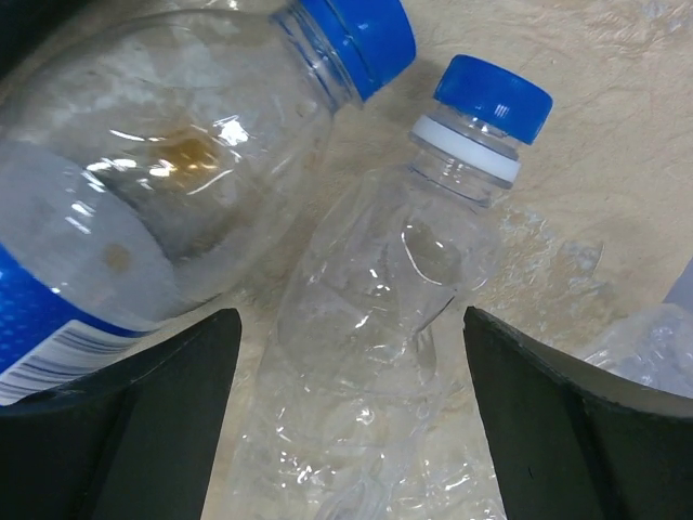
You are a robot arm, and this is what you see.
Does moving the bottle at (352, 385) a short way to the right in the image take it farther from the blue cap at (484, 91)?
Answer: no
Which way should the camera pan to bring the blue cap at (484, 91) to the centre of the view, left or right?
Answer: right
